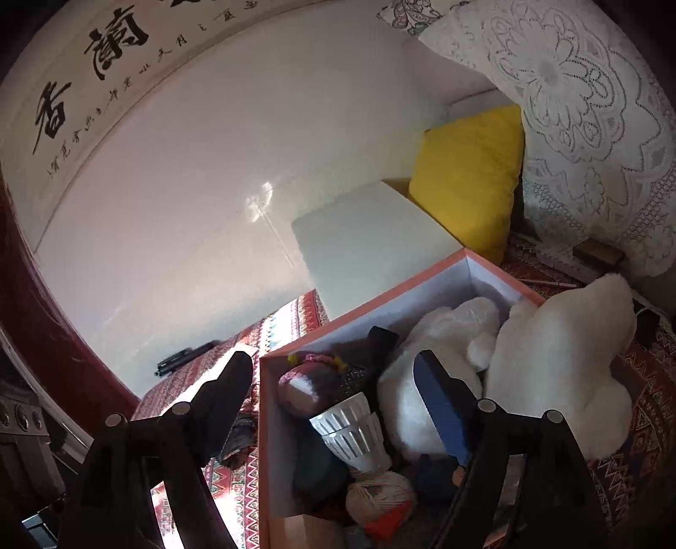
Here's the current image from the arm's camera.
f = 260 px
Input: Give me the depth of the yarn ball at (380, 494). Roughly is fine. Don't use digits.
Output: seventeen centimetres
Input: which of the cups at (351, 431) and point (359, 279) does the camera see from farther away
Output: point (359, 279)
Input: Point (373, 455) or point (390, 241): which one is farther away from the camera?
Output: point (390, 241)
Input: From the camera, how far is point (310, 495)? Roughly is fine. Don't use digits.
Output: twenty centimetres
Input: Give the 3D distance separating the yarn ball at (380, 494) and the cups at (351, 431). Roughly is fine. Don't use digits.
Output: seven centimetres
Input: How much distance separates the camera from point (502, 373)? Roughly is fine. Don't use digits.
Output: eighteen centimetres
Input: Looking at this photo, what's the depth of point (522, 199)? Roughly is fine. Don't use digits.
Output: forty-six centimetres
